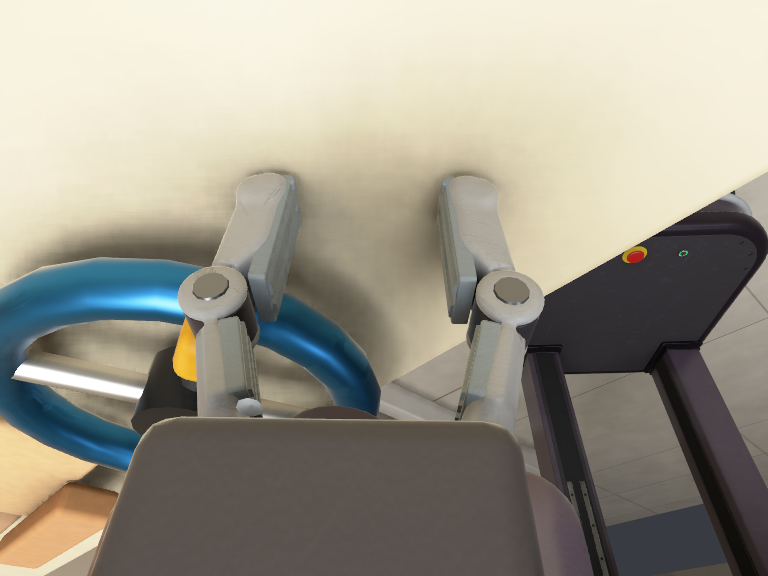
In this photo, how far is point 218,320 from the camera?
0.302 ft

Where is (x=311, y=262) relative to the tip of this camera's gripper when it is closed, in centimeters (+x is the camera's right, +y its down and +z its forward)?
(-1.7, 0.7, 2.5)

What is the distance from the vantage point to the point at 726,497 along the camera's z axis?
1.04 metres

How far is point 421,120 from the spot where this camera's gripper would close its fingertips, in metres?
0.03

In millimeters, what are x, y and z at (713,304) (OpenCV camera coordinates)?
(760, 38, 1151)

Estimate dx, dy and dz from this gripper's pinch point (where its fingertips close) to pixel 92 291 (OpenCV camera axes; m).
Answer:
(-0.064, 0.016, -0.003)

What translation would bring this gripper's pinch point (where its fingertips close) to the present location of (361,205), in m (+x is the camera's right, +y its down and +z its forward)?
(-0.002, -0.006, 0.009)

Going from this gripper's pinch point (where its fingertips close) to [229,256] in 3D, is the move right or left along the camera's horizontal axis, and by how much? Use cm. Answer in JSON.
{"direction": "left", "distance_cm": 2.7}

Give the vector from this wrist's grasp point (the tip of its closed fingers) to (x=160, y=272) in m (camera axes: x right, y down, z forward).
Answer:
(-0.049, 0.011, -0.001)

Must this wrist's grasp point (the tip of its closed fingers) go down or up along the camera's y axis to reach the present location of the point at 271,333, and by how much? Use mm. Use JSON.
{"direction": "down", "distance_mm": 26}

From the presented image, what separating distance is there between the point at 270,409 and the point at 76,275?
0.254ft

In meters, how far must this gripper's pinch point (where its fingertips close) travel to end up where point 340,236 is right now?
0.02

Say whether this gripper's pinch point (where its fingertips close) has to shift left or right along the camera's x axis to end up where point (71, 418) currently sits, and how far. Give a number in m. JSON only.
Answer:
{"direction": "left", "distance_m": 0.107}

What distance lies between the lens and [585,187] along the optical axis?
0.407 ft

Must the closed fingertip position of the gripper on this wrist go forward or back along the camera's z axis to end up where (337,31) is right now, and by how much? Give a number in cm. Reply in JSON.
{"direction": "back", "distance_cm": 2.3}

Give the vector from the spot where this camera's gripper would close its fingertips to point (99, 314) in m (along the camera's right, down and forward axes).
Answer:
(-0.064, 0.021, 0.000)

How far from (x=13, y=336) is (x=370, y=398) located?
97mm

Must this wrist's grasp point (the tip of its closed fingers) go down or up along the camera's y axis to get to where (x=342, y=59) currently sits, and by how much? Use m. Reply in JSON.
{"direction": "up", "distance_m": 0.031}

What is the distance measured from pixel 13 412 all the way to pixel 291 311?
104mm

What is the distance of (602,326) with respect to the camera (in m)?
1.22
